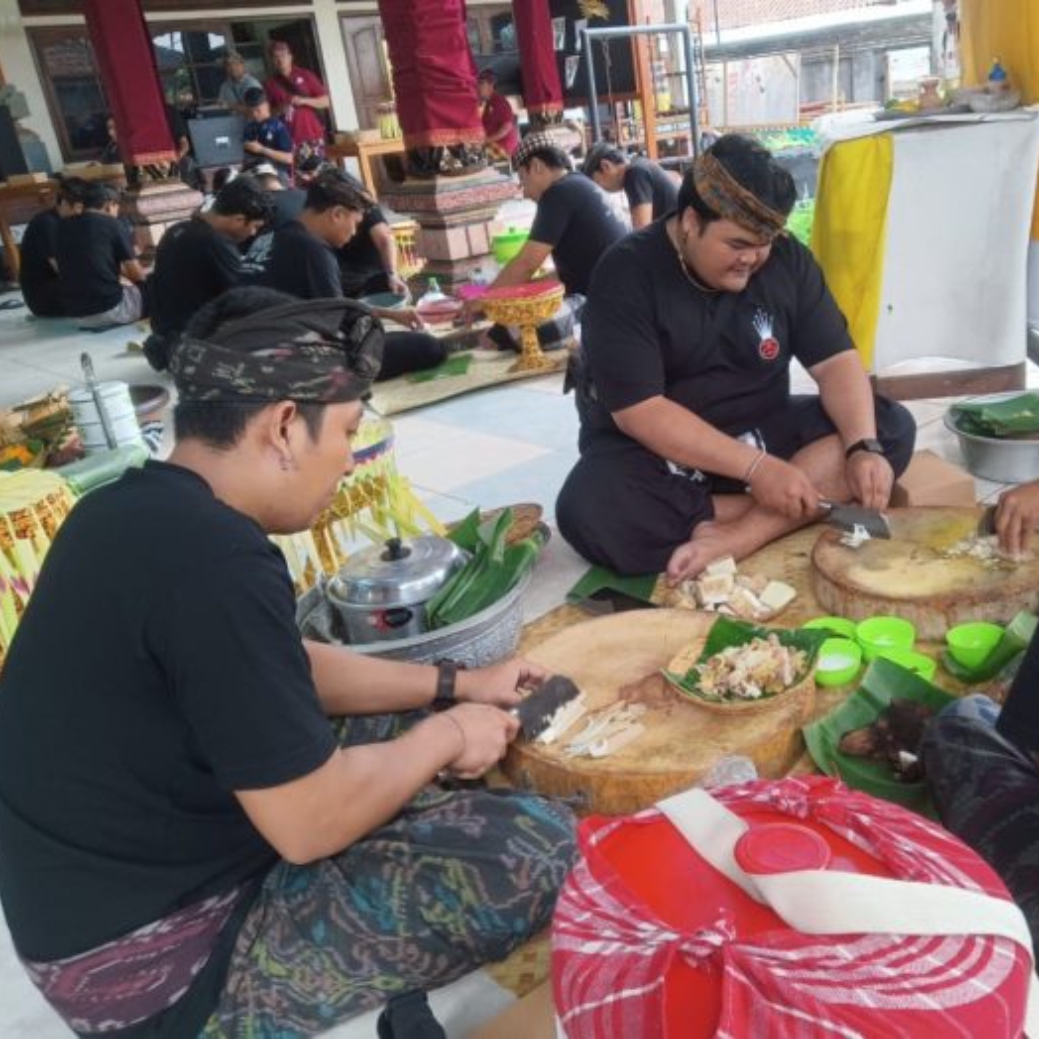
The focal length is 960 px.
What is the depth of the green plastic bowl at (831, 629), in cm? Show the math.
Opposite edges: (800, 627), (855, 627)
Real size ≈ 12.5 cm
Size in pixels = 855 − 800 = 55 px
Distance from the camera = focal length × real size ÷ size in pixels = 960 × 12.5 ÷ 55 = 218.2 cm
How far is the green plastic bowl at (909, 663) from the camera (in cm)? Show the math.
Opposite edges: (883, 651), (936, 678)
Real size ≈ 12.6 cm
Size in pixels = √((936 − 883)² + (678 − 651)²) = 59 px
Distance from the camera = focal length × real size ÷ size in pixels = 960 × 12.6 ÷ 59 = 205.0 cm
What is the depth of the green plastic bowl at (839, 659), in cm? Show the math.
Opposite edges: (838, 637), (838, 687)
Real size ≈ 10.5 cm
Size in pixels = 687 − 637 = 50 px
Distance from the camera = focal length × real size ÷ size in pixels = 960 × 10.5 ÷ 50 = 201.6 cm
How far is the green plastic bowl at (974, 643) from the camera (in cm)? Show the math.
Opposite edges: (945, 638), (1002, 638)
Real size ≈ 12.3 cm
Size in pixels = 1002 − 945 = 57 px
Distance from the camera = focal length × real size ÷ size in pixels = 960 × 12.3 ÷ 57 = 207.2 cm
